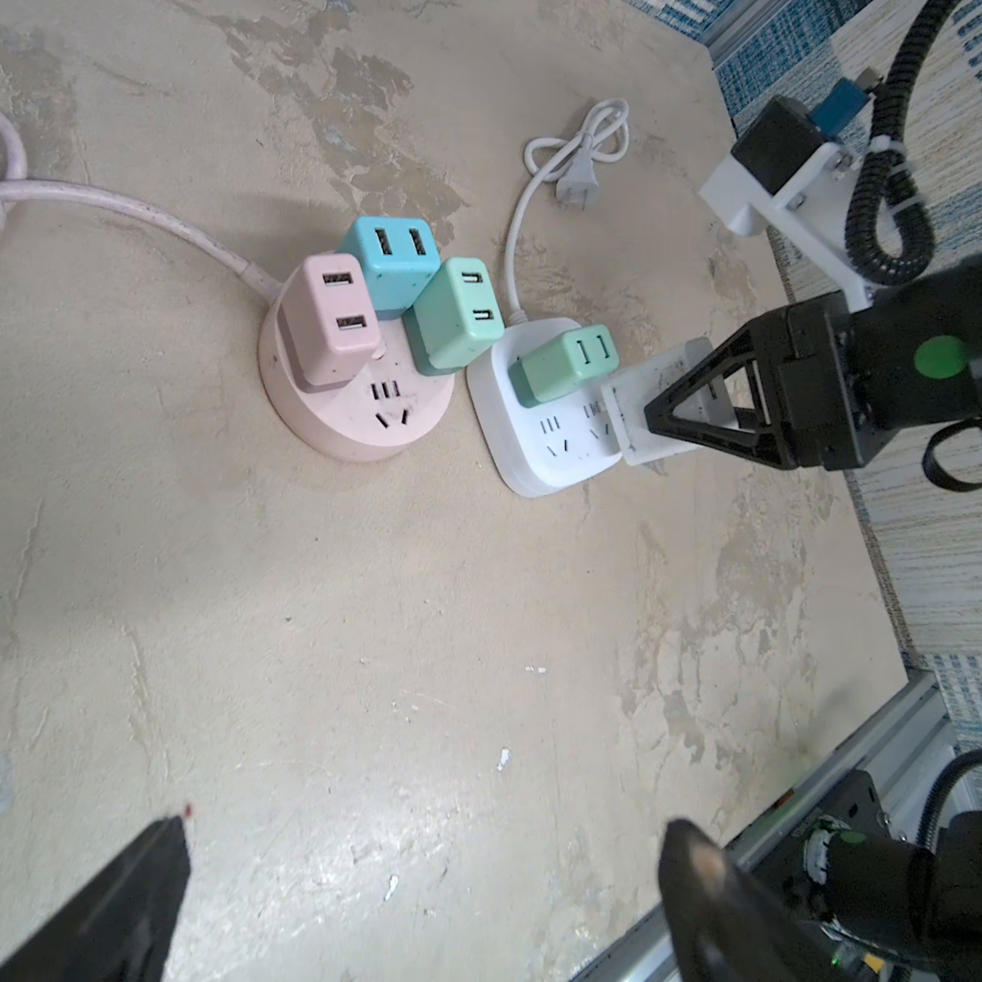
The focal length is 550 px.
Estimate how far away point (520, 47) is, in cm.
46.6
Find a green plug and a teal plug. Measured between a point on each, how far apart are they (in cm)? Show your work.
Green plug: at (578, 356), depth ~ 28.8 cm
Teal plug: at (452, 322), depth ~ 26.2 cm
Offset across the image ~ 6.8 cm
Depth offset = 28.8 - 26.2 = 2.6 cm
Distance = sqrt(offset across the image**2 + depth offset**2) = sqrt(6.8**2 + 2.6**2) = 7.3 cm
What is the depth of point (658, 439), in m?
0.315
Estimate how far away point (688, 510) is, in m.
0.435
